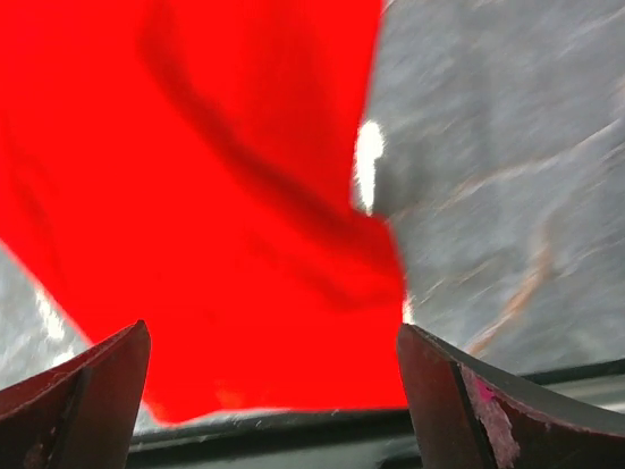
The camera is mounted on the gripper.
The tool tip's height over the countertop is 3.8 centimetres.
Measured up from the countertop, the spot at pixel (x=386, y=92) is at 0.0 centimetres.
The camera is 17.2 centimetres above the countertop.
